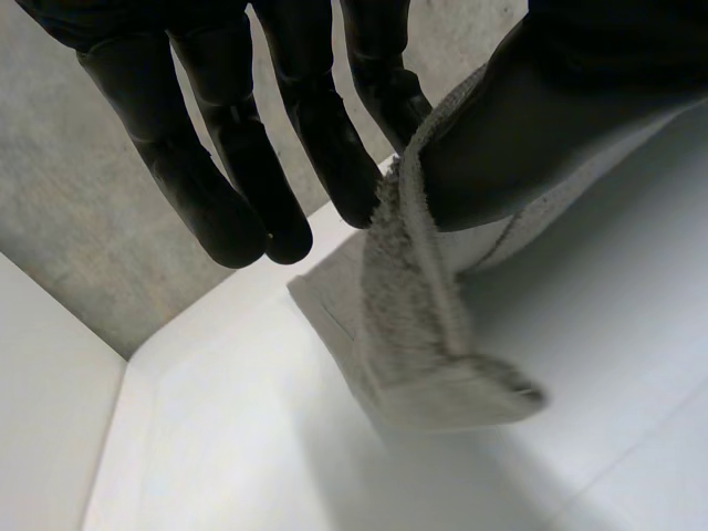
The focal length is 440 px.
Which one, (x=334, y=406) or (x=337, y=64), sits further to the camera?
(x=337, y=64)

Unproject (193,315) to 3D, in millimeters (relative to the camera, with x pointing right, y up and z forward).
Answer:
(-224, -64, 599)

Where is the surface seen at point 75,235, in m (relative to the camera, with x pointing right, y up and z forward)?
(-0.367, 0.045, 0.567)

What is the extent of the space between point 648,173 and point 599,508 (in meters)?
0.227

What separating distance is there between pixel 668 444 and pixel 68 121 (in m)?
0.645

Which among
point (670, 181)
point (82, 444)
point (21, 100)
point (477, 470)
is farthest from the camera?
point (21, 100)

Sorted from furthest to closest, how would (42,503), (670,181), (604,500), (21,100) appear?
(21,100), (42,503), (670,181), (604,500)

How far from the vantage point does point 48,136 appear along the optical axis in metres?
0.525

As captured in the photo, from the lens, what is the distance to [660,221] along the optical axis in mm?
251

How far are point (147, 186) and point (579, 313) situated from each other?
542 mm

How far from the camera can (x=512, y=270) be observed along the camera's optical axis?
0.293m

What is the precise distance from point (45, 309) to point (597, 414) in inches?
23.56

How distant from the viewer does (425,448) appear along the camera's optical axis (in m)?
0.223

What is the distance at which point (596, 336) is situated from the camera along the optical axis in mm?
217

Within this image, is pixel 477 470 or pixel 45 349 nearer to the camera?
pixel 477 470

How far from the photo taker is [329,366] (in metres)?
0.324

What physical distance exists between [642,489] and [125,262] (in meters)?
0.615

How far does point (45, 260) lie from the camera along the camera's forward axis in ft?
1.849

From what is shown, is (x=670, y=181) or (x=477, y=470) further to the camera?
(x=670, y=181)

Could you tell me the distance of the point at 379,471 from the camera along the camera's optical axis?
0.227 metres

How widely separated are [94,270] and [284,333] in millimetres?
348

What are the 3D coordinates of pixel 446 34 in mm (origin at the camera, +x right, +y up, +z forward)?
(138, 354, 651)

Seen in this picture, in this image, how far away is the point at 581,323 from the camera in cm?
22.8
